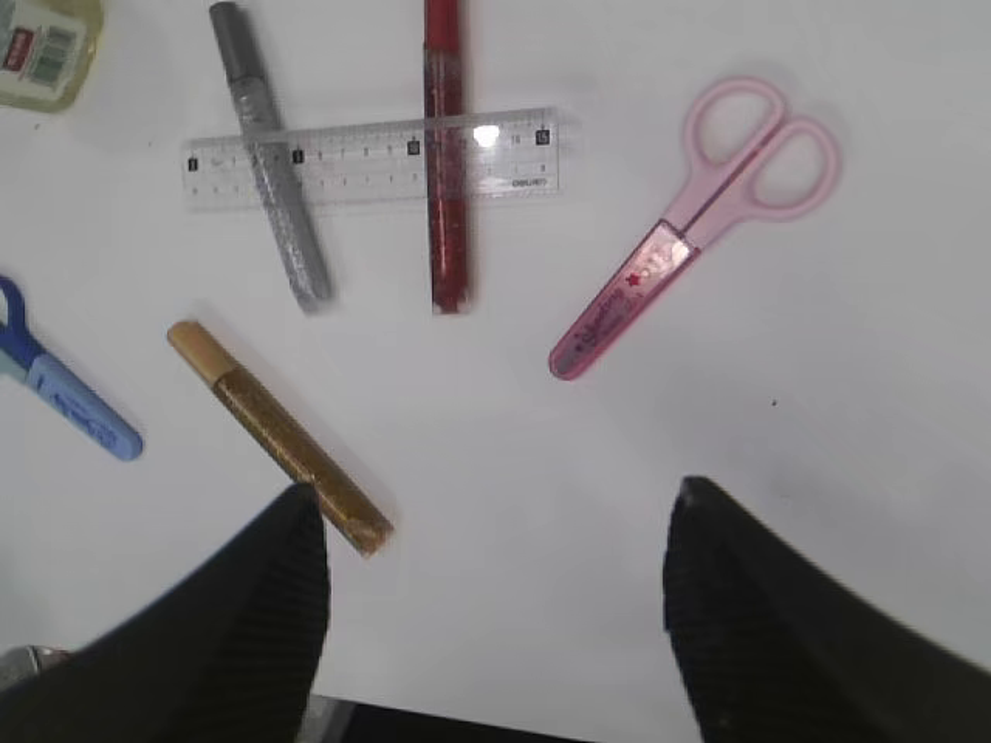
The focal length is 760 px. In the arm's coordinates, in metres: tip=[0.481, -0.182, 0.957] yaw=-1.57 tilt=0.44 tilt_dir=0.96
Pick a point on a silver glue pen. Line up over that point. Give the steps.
Silver glue pen: pixel (281, 192)
Going straight down, the gripper lands at: (649, 335)
Error right in the picture ~ -0.147 m
Error up in the picture ~ 0.051 m
Picture right, in the arm's axes = (cos(yaw), sin(yaw)) = (cos(-1.57), sin(-1.57)) = (0.001, -1.000)
Picture up, in the arm's axes = (-sin(yaw), cos(yaw)) = (1.000, 0.001)
Move = error right * picture right + error up * picture up = -0.147 * (0.001, -1.000) + 0.051 * (1.000, 0.001) = (0.051, 0.147) m
Target = tip + move = (0.481, -0.182) + (0.051, 0.147) = (0.532, -0.035) m
Distance to move = sqrt(0.051**2 + 0.147**2) = 0.156 m
Already lined up (within 0.02 m)? 0.156 >= 0.02, so no
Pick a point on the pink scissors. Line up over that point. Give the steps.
Pink scissors: pixel (717, 197)
Going straight down, the gripper lands at: (649, 335)
Error right in the picture ~ 0.021 m
Error up in the picture ~ 0.049 m
Picture right, in the arm's axes = (cos(yaw), sin(yaw)) = (cos(-1.57), sin(-1.57)) = (0.001, -1.000)
Picture up, in the arm's axes = (-sin(yaw), cos(yaw)) = (1.000, 0.001)
Move = error right * picture right + error up * picture up = 0.021 * (0.001, -1.000) + 0.049 * (1.000, 0.001) = (0.049, -0.021) m
Target = tip + move = (0.481, -0.182) + (0.049, -0.021) = (0.530, -0.203) m
Distance to move = sqrt(0.049**2 + (-0.021)**2) = 0.053 m
Already lined up (within 0.02 m)? 0.053 >= 0.02, so no
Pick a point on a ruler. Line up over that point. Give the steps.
Ruler: pixel (363, 163)
Going straight down, the gripper lands at: (649, 335)
Error right in the picture ~ -0.110 m
Error up in the picture ~ 0.062 m
Picture right, in the arm's axes = (cos(yaw), sin(yaw)) = (cos(-1.57), sin(-1.57)) = (0.001, -1.000)
Picture up, in the arm's axes = (-sin(yaw), cos(yaw)) = (1.000, 0.001)
Move = error right * picture right + error up * picture up = -0.110 * (0.001, -1.000) + 0.062 * (1.000, 0.001) = (0.062, 0.110) m
Target = tip + move = (0.481, -0.182) + (0.062, 0.110) = (0.543, -0.072) m
Distance to move = sqrt(0.062**2 + 0.110**2) = 0.126 m
Already lined up (within 0.02 m)? 0.126 >= 0.02, so no
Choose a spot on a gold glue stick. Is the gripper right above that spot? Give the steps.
Gold glue stick: pixel (349, 510)
Going straight down, the gripper lands at: (649, 335)
Error right in the picture ~ -0.118 m
Error up in the picture ~ -0.077 m
Picture right, in the arm's axes = (cos(yaw), sin(yaw)) = (cos(-1.57), sin(-1.57)) = (0.001, -1.000)
Picture up, in the arm's axes = (-sin(yaw), cos(yaw)) = (1.000, 0.001)
Move = error right * picture right + error up * picture up = -0.118 * (0.001, -1.000) + (-0.077) * (1.000, 0.001) = (-0.077, 0.118) m
Target = tip + move = (0.481, -0.182) + (-0.077, 0.118) = (0.404, -0.064) m
Distance to move = sqrt((-0.077)**2 + 0.118**2) = 0.141 m
Lined up (within 0.02 m)? 0.141 >= 0.02, so no
